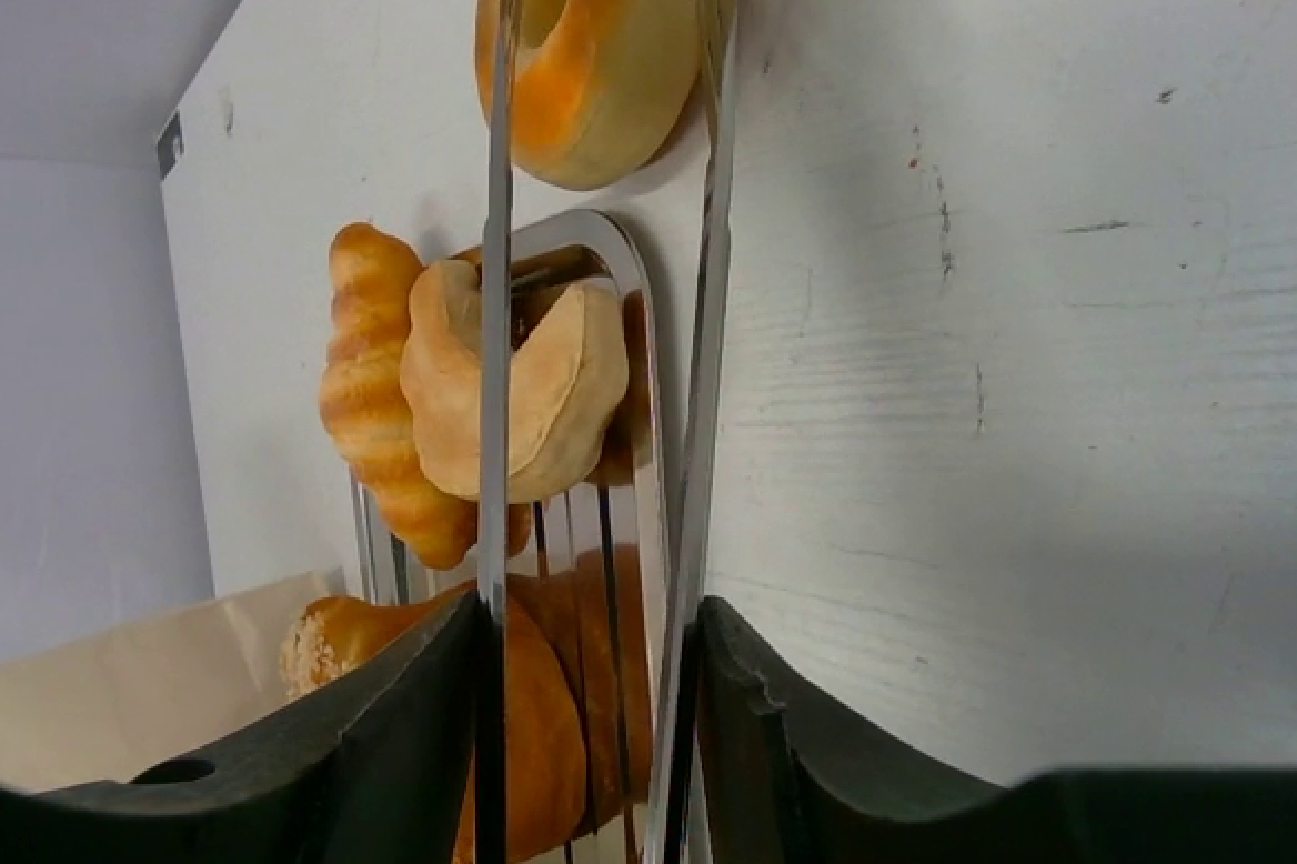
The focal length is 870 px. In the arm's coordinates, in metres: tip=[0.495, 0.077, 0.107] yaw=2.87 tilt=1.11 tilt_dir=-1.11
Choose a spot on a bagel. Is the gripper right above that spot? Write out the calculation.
Bagel: pixel (594, 56)
Where the gripper would land: (904, 551)
Error right in the image: about -0.064 m
Error up in the image: about 0.115 m
Image right, in the arm's axes = (cos(yaw), sin(yaw)) = (cos(2.87), sin(2.87)) = (-0.963, 0.268)
Image up, in the arm's axes = (-sin(yaw), cos(yaw)) = (-0.268, -0.963)
Move = error right * image right + error up * image up = -0.064 * (-0.963, 0.268) + 0.115 * (-0.268, -0.963) = (0.031, -0.128) m
Target = tip + move = (0.495, 0.077) + (0.031, -0.128) = (0.526, -0.051) m
Distance to move = sqrt(0.031^2 + (-0.128)^2) = 0.132 m
Lined up (within 0.02 m)? 0.132 >= 0.02, so no
